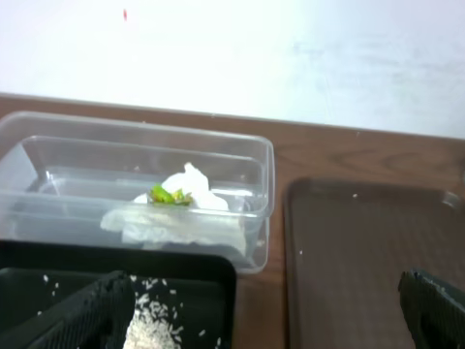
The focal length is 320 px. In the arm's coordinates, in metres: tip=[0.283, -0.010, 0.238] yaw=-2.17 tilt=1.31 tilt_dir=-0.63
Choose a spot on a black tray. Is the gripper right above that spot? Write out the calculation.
Black tray: at (1, 287)
Going straight down, the gripper lands: below the image
Offset right in the image ≈ -0.243 m
Offset up in the image ≈ 0.117 m
Image right, in the arm's axes = (cos(yaw), sin(yaw)) = (cos(-2.17), sin(-2.17)) = (-0.564, -0.826)
Image up, in the arm's axes = (-sin(yaw), cos(yaw)) = (0.826, -0.564)
Move = offset right · image right + offset up · image up = -0.243 · (-0.564, -0.826) + 0.117 · (0.826, -0.564) = (0.234, 0.135) m
Goal = tip + move = (0.283, -0.010) + (0.234, 0.135) = (0.517, 0.125) m
Length of the move = √(0.234² + 0.135²) = 0.270 m
Lined up (within 0.02 m)? 0.270 ≥ 0.02, so no
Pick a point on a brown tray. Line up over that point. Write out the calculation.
Brown tray: at (369, 231)
Going straight down, the gripper lands: below the image
Offset right in the image ≈ 0.180 m
Offset up in the image ≈ 0.232 m
Image right, in the arm's axes = (cos(yaw), sin(yaw)) = (cos(-2.17), sin(-2.17)) = (-0.564, -0.826)
Image up, in the arm's axes = (-sin(yaw), cos(yaw)) = (0.826, -0.564)
Move = offset right · image right + offset up · image up = 0.180 · (-0.564, -0.826) + 0.232 · (0.826, -0.564) = (0.090, -0.280) m
Goal = tip + move = (0.283, -0.010) + (0.090, -0.280) = (0.373, -0.290) m
Length of the move = √(0.090² + (-0.280)²) = 0.294 m
Lined up before moving (within 0.02 m)? 0.294 ≥ 0.02, so no
